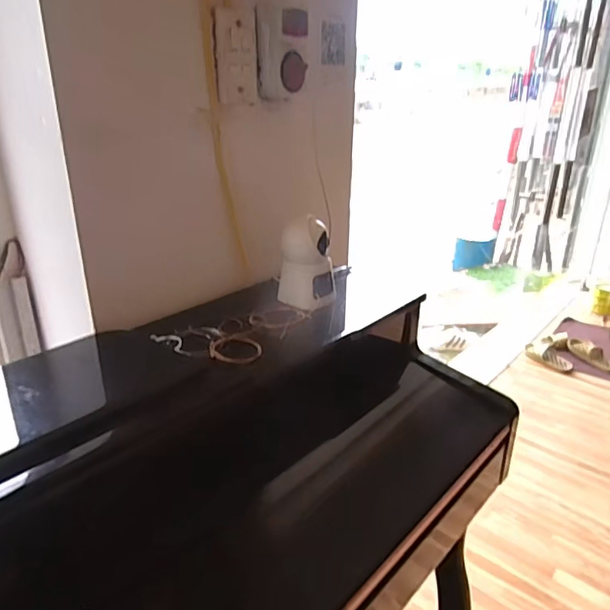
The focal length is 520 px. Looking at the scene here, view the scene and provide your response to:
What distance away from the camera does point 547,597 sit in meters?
1.319

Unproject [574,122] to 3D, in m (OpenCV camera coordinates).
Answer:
(1.049, -0.709, 2.007)

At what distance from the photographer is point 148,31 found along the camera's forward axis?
2.127 feet

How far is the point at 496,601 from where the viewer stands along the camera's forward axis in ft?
4.173

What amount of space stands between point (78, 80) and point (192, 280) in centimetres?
30.3

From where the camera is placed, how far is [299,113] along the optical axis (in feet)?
2.878

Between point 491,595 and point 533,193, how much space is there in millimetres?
1499

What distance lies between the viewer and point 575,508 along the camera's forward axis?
1643 mm

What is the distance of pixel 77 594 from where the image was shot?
48.4 cm

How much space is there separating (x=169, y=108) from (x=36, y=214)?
244mm

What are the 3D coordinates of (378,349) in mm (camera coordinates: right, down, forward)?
(116, 70, 815)

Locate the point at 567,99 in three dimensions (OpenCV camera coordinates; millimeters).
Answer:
(996, -780, 1958)

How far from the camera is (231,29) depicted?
713 millimetres

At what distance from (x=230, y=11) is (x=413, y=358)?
583mm

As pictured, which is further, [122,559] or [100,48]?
[100,48]

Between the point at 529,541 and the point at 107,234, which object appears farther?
the point at 529,541

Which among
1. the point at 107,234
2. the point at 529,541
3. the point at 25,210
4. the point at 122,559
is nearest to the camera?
the point at 122,559

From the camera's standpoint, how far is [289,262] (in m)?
0.760

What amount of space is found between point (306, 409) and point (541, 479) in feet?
4.563

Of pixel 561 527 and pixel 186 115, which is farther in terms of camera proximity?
pixel 561 527

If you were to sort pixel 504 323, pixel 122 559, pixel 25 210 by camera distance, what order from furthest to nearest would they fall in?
pixel 504 323 → pixel 25 210 → pixel 122 559

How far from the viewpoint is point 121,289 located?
2.309ft

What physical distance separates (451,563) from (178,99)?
906mm
